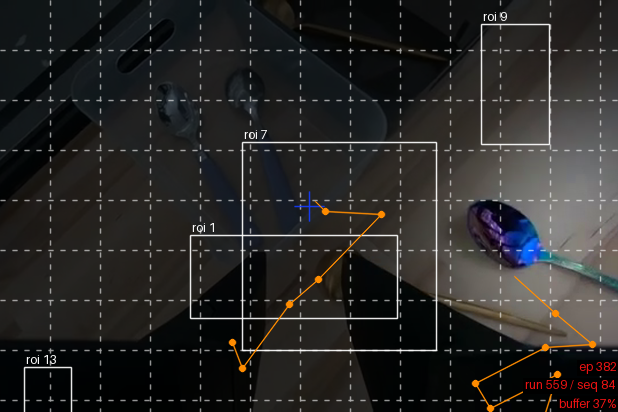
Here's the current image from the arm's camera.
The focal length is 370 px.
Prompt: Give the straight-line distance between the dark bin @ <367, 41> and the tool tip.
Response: 28.8 cm

